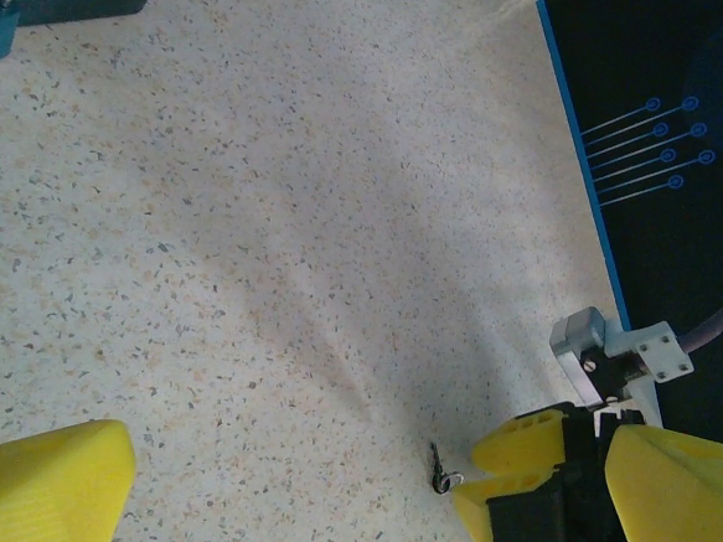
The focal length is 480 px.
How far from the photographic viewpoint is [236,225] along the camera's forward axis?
24.0cm

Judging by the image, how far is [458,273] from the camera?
37.2 cm

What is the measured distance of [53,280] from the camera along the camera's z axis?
0.178m

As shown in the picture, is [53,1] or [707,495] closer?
[707,495]

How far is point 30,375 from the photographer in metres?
0.166

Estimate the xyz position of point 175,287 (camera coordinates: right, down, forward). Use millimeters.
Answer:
(-81, 7, 210)

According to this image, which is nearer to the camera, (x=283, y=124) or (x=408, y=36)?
(x=283, y=124)

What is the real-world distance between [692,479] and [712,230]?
0.663m

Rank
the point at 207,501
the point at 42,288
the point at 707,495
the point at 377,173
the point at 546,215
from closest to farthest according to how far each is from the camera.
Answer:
the point at 707,495
the point at 42,288
the point at 207,501
the point at 377,173
the point at 546,215

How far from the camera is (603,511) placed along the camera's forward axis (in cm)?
21.7

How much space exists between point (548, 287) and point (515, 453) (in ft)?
0.744

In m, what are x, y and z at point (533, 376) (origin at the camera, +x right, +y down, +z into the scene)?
(0.150, 0.091, 0.417)

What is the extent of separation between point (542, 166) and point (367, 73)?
28.3 centimetres

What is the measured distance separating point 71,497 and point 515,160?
494 mm

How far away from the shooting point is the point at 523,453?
295 mm

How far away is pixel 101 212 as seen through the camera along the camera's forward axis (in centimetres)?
19.6

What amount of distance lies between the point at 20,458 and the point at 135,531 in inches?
5.03

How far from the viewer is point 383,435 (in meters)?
0.276

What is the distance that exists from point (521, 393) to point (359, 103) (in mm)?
261

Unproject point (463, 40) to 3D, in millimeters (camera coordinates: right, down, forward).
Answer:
(102, -231, 481)

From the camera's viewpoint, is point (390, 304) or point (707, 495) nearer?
point (707, 495)

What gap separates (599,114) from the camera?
0.692 m

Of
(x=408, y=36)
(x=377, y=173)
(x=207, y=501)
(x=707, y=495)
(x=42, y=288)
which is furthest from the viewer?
(x=408, y=36)
